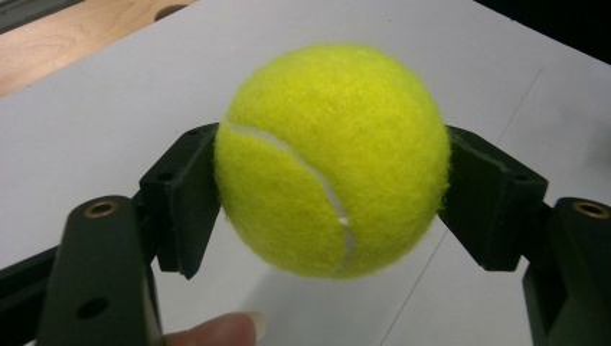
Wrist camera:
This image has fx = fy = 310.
Say which is more distant from the camera: the point at (281, 201) or the point at (435, 74).
point at (435, 74)
Less than 20 cm between the lens and the point at (38, 265)?
Yes.
What's the straight distance from the tennis ball at pixel (332, 159) over to the point at (38, 265) (cm)? Number only.
6.9
Which is further off, the point at (121, 235) or the point at (13, 173)?
point at (13, 173)
